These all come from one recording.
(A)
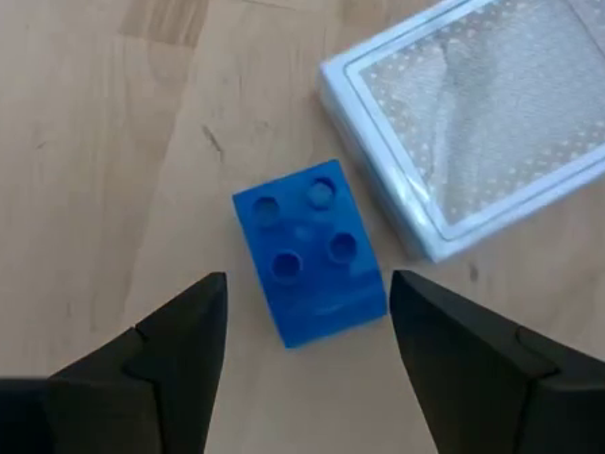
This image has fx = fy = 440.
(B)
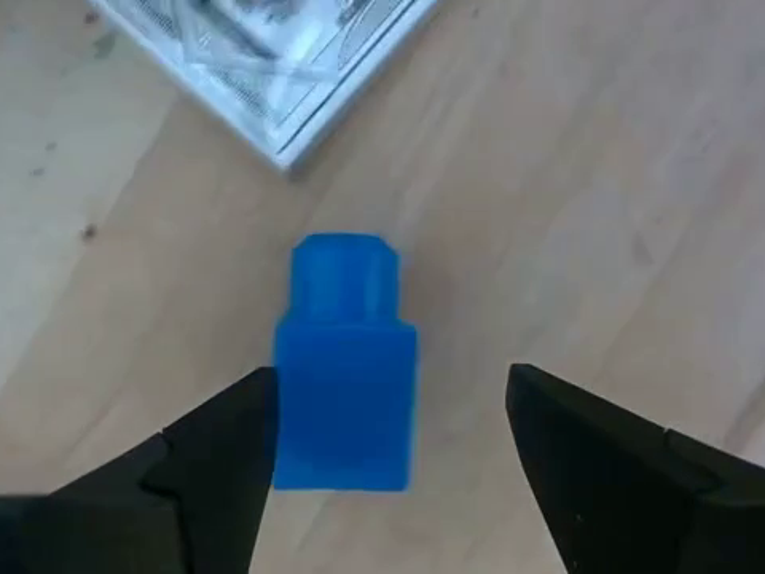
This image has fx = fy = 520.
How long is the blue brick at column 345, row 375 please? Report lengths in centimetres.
5.8 centimetres

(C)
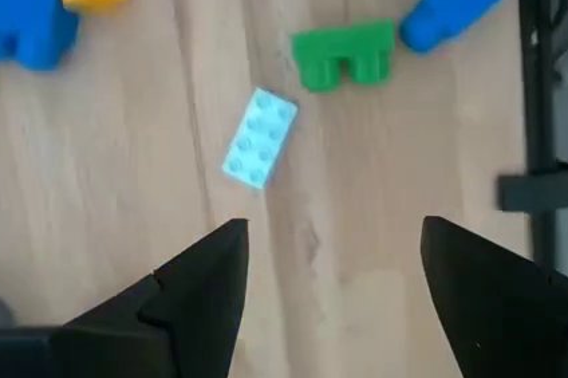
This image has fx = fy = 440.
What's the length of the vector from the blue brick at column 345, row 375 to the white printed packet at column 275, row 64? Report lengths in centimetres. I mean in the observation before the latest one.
7.3 centimetres

